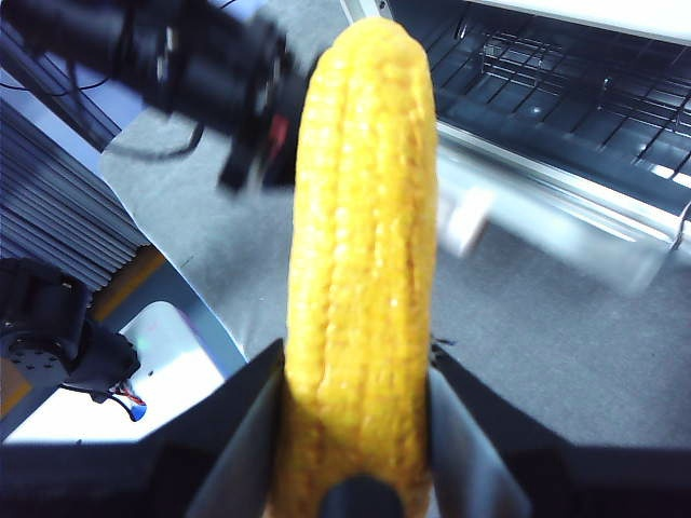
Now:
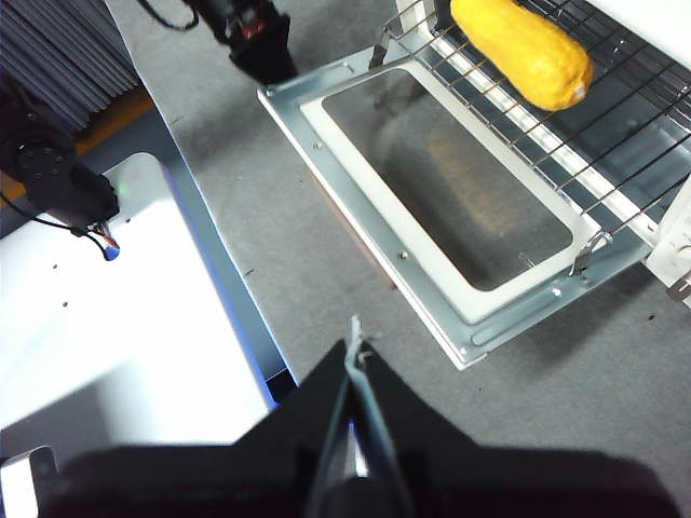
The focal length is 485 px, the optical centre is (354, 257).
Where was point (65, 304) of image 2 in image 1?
hidden
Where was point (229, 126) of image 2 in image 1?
[240, 254]
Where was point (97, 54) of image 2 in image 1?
[95, 236]
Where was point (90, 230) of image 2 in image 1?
[112, 392]
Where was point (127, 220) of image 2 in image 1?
[150, 373]
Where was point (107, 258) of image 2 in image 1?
[133, 418]
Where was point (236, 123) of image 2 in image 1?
[247, 249]
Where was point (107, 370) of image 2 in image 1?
out of view
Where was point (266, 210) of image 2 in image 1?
hidden
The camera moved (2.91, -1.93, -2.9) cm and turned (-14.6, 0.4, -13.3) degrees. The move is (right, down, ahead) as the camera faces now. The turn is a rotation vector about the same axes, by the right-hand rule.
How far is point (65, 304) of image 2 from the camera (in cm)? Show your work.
Same point in image 1: hidden, so can't triangulate
Depth ~ 49.3 cm
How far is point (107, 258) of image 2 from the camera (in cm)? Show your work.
Same point in image 1: (133, 418)
Lens distortion: small
Without the rotation = (133, 418) rotated by (14.6, -0.4, 13.3) degrees = (121, 238)
Shift in y = 238 - 258 = -20 px
Pixels from centre = 238 - 257 = -19 px
Depth = (focal length * move down - pixels from centre * move ahead) / shift = (485 * (-1.93) - (-19) * (-2.9)) / (-20) = (-936.05 - 55.1) / (-20) = -991.15 / (-20) = 49.6 cm
